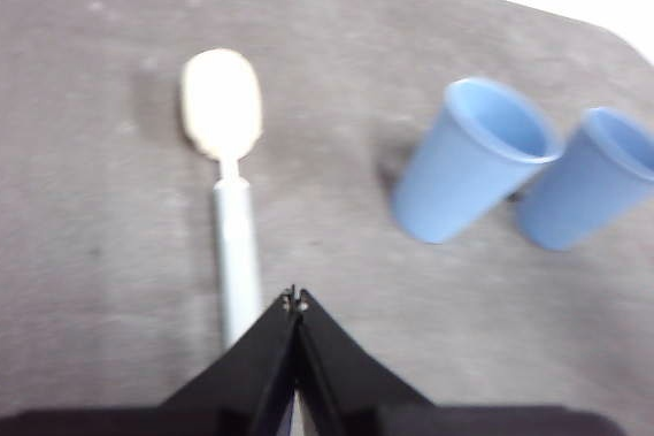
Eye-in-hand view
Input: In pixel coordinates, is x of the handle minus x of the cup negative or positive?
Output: negative
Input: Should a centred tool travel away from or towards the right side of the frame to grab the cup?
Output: towards
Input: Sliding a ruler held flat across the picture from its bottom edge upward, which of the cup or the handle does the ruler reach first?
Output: the handle
